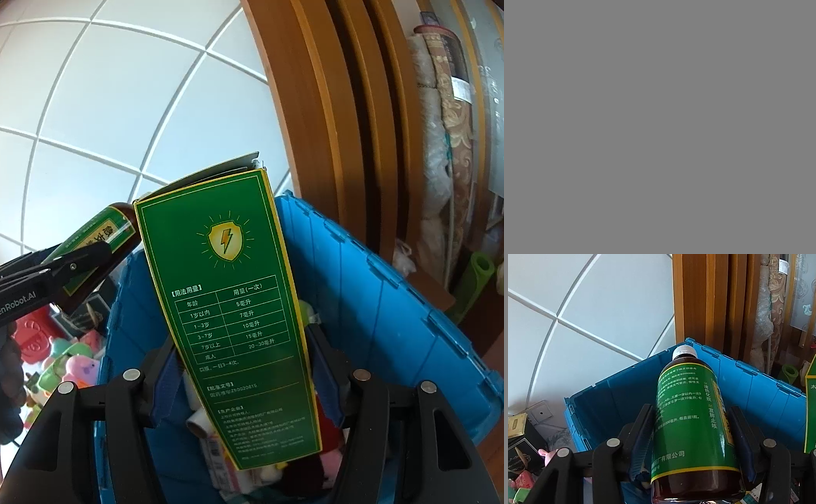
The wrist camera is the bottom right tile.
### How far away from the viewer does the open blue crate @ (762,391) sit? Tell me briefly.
Along the camera's viewing axis, the open blue crate @ (762,391) is 0.372 m out.

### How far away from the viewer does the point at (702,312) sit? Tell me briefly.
Along the camera's viewing axis, the point at (702,312) is 0.654 m out.

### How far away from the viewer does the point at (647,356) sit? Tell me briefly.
Along the camera's viewing axis, the point at (647,356) is 0.757 m out.

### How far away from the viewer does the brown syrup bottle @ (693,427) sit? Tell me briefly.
Along the camera's viewing axis, the brown syrup bottle @ (693,427) is 0.087 m out.

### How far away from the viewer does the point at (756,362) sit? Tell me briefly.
Along the camera's viewing axis, the point at (756,362) is 1.026 m out.

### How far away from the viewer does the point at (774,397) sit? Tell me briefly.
Along the camera's viewing axis, the point at (774,397) is 0.347 m out.

